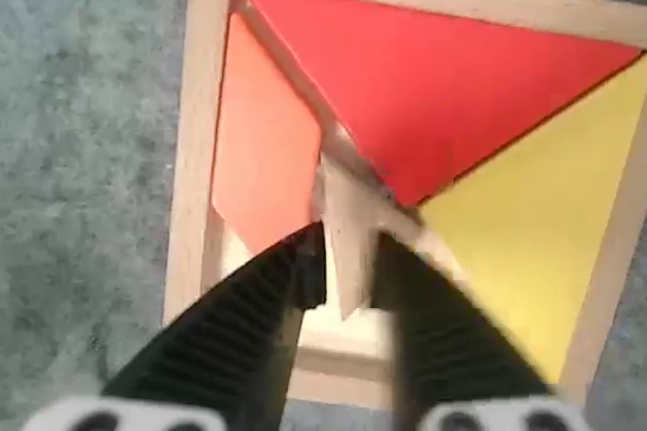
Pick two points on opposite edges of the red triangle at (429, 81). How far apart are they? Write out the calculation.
Physical size ≈ 4.9 cm
Opposite edges: (409, 204), (441, 14)
Size in pixels = √((441 - 409)² + (204 - 14)²) = 193 px
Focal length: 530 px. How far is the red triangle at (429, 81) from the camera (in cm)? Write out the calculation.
Depth = focal length × physical size / size in pixels = 530 × 4.9 / 193 = 13.5 cm
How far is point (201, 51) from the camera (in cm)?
13.7
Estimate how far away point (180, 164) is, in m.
0.144
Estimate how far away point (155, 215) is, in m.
0.152
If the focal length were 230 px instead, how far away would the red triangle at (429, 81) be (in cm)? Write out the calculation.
Depth = focal length × physical size / size in pixels = 230 × 4.9 / 193 = 5.8 cm
